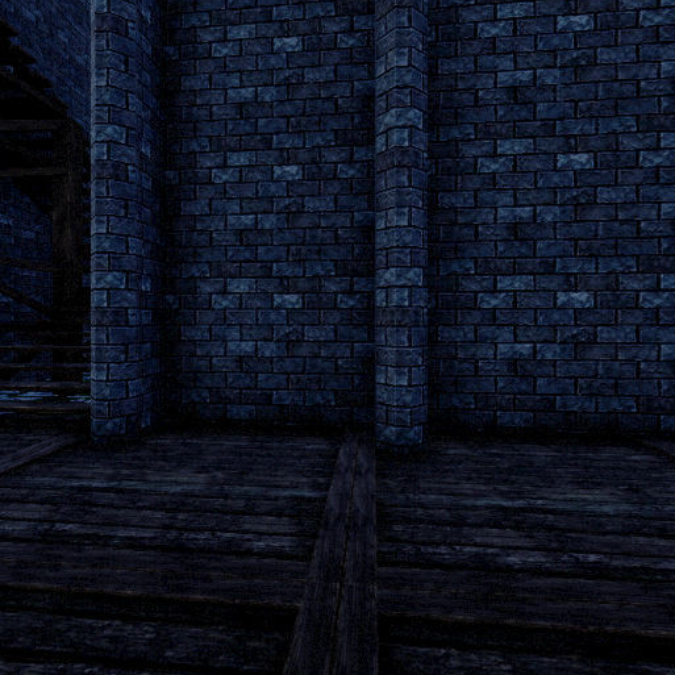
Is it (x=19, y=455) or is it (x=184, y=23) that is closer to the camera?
(x=19, y=455)

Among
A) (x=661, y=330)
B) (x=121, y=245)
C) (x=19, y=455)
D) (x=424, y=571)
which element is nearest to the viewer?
(x=424, y=571)

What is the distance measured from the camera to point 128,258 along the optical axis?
4.30 metres

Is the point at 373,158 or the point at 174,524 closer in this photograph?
the point at 174,524

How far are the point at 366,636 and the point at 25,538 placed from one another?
2.06 metres

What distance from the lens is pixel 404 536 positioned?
251 centimetres

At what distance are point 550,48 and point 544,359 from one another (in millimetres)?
3407

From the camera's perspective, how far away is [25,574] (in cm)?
204

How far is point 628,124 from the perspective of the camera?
4.50m

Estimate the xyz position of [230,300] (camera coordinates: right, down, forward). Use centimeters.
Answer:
(-127, -45, 496)

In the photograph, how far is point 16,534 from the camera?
8.08 feet

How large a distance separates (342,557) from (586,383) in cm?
367

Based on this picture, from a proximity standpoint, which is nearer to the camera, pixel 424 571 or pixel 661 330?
pixel 424 571

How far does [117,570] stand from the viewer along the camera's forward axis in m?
2.08

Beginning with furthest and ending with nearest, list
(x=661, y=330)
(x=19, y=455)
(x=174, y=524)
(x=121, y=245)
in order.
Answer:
(x=661, y=330)
(x=121, y=245)
(x=19, y=455)
(x=174, y=524)

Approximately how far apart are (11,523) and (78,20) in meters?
11.9

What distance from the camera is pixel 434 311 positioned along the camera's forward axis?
187 inches

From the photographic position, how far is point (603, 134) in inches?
178

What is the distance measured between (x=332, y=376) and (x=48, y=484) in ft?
9.22

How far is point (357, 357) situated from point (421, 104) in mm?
2677

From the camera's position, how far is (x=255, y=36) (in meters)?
4.79

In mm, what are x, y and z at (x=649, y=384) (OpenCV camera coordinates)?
(3315, 493, 4610)

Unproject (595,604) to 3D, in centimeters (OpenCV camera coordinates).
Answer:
(110, 114, 189)
